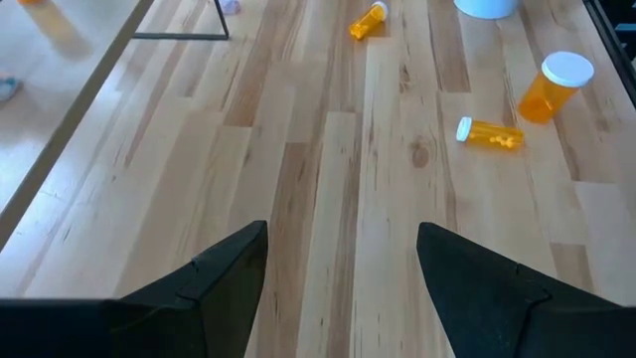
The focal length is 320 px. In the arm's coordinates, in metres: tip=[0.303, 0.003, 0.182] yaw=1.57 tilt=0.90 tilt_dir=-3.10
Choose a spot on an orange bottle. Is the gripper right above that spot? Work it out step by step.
Orange bottle: at (480, 133)
Where the gripper would land: (345, 325)
Gap right in the image ≈ 0.157 m
Gap up in the image ≈ 0.190 m
Image right, in the arm's axes = (cos(yaw), sin(yaw)) = (cos(1.57), sin(1.57)) = (0.001, 1.000)
Image up, in the arm's axes = (-sin(yaw), cos(yaw)) = (-1.000, 0.001)
Move = gap right * image right + gap up * image up = 0.157 * (0.001, 1.000) + 0.190 * (-1.000, 0.001) = (-0.190, 0.157) m
Target = tip + move = (0.303, 0.003) + (-0.190, 0.157) = (0.113, 0.160) m
Distance to move = sqrt((-0.190)^2 + 0.157^2) = 0.246 m
Lined up (within 0.02 m)? 0.246 >= 0.02, so no
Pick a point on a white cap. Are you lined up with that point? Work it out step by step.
White cap: at (566, 68)
Where the gripper would land: (345, 325)
Gap right in the image ≈ 0.238 m
Gap up in the image ≈ 0.230 m
Image right, in the arm's axes = (cos(yaw), sin(yaw)) = (cos(1.57), sin(1.57)) = (0.001, 1.000)
Image up, in the arm's axes = (-sin(yaw), cos(yaw)) = (-1.000, 0.001)
Move = gap right * image right + gap up * image up = 0.238 * (0.001, 1.000) + 0.230 * (-1.000, 0.001) = (-0.230, 0.238) m
Target = tip + move = (0.303, 0.003) + (-0.230, 0.238) = (0.073, 0.241) m
Distance to move = sqrt((-0.230)^2 + 0.238^2) = 0.331 m
Lined up (within 0.02 m)? 0.331 >= 0.02, so no
